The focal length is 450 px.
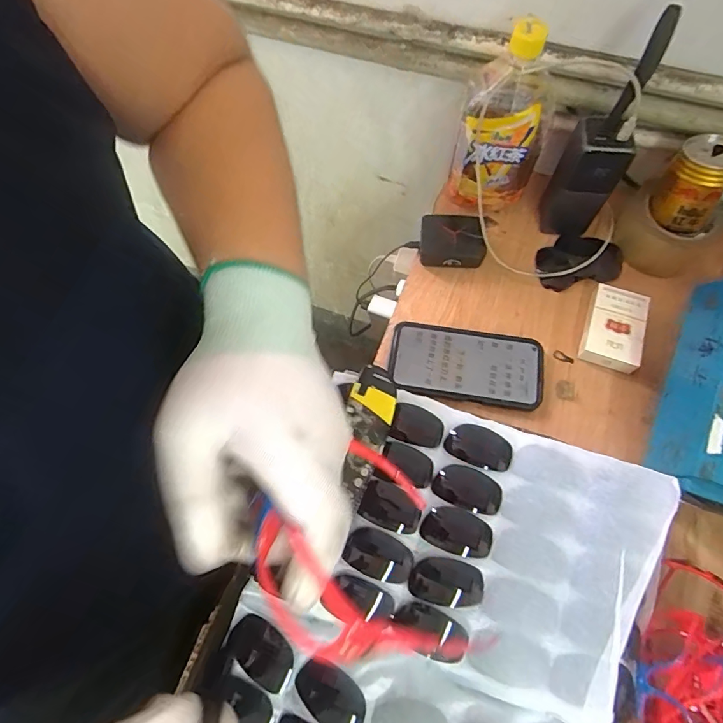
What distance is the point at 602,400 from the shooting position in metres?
0.483

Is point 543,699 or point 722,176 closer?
point 543,699

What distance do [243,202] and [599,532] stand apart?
0.347 m

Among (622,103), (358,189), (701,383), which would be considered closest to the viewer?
(701,383)

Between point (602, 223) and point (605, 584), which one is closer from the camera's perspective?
point (605, 584)

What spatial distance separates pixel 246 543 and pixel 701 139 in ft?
1.905

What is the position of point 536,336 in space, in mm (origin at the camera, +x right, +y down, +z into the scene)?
(198, -29, 510)

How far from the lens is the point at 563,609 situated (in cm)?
33.0

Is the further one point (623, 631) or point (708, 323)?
point (708, 323)

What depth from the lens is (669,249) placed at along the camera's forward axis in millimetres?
509

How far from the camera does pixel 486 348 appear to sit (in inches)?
19.50

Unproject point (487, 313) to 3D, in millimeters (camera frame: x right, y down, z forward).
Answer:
(145, -56, 520)

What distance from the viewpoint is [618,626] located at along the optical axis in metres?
0.319

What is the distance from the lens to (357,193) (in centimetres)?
79.5

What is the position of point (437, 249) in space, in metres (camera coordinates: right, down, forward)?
(0.091, -0.134, 0.538)

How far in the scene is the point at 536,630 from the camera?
32.8 centimetres

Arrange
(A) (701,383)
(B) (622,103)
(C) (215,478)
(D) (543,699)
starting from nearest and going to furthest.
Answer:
(C) (215,478)
(D) (543,699)
(A) (701,383)
(B) (622,103)

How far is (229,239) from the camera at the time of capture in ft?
0.853

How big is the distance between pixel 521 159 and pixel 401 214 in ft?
1.083

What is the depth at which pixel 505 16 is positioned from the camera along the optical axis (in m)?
0.480

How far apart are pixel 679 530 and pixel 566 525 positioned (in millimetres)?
163

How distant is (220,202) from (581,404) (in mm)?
413

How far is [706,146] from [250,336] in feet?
1.747
